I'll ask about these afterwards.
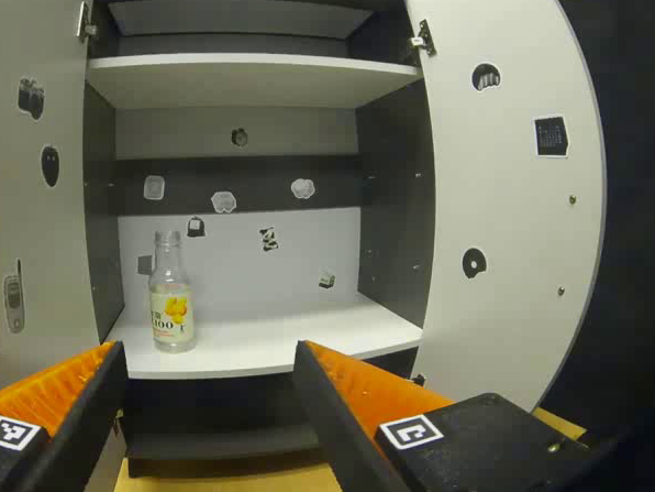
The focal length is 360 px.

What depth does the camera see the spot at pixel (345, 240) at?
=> 0.737 metres
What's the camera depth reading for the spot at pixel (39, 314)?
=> 0.203 metres
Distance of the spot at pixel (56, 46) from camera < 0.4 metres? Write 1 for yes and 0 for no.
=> 1
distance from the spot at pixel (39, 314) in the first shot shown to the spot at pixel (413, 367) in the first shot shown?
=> 0.514 metres
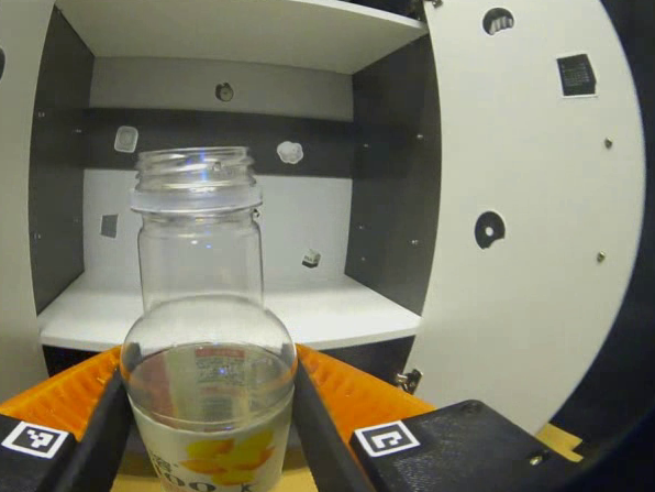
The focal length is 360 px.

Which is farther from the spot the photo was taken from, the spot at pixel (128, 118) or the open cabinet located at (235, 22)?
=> the spot at pixel (128, 118)
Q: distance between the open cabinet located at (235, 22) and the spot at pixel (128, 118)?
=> 0.265 metres
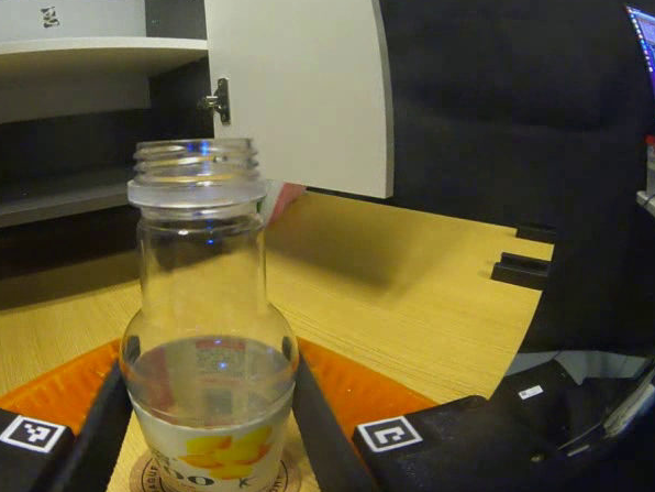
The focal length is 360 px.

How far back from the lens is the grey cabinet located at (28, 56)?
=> 0.214 metres
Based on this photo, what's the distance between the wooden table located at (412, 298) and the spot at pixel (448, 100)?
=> 0.865 metres
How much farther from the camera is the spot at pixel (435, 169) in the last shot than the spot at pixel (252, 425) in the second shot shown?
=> 0.907 metres
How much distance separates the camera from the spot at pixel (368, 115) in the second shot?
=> 0.578 metres
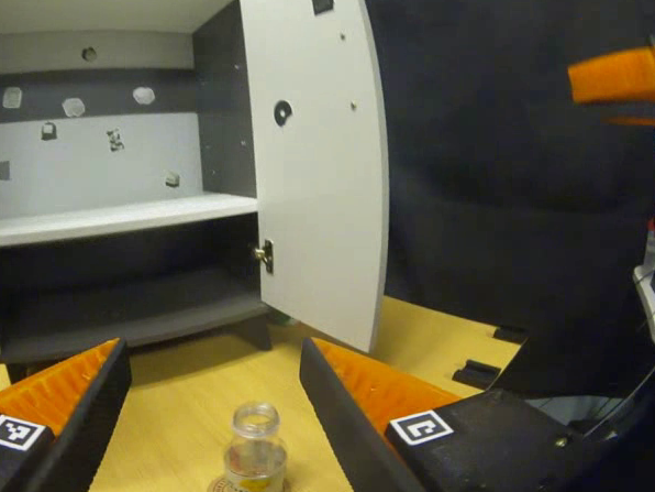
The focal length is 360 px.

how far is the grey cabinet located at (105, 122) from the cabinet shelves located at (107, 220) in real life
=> 0.316 metres
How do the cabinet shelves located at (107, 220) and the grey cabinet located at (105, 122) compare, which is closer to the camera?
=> the cabinet shelves
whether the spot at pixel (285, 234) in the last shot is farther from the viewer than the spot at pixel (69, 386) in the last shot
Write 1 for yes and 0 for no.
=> 1
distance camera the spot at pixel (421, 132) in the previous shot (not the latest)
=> 0.991 metres
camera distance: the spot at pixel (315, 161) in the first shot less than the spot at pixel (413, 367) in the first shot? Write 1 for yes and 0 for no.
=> 0
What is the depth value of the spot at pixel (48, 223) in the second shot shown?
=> 0.331 metres
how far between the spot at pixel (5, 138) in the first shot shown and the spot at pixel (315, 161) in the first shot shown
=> 0.578 metres
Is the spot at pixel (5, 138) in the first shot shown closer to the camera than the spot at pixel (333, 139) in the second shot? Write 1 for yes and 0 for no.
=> 1
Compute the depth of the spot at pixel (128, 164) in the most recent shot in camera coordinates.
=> 0.628 metres
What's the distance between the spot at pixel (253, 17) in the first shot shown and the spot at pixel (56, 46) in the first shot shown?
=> 0.414 metres
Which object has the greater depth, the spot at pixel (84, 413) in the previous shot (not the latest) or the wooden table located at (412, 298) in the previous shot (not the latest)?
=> the wooden table located at (412, 298) in the previous shot (not the latest)
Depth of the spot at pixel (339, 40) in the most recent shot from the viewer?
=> 0.350 metres
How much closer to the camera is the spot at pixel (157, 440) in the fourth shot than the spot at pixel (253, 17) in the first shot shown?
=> 0.106 metres
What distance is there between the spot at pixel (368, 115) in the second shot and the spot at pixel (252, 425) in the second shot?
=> 0.580 metres
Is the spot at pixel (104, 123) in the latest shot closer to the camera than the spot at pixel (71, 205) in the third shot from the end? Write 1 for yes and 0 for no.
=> 0
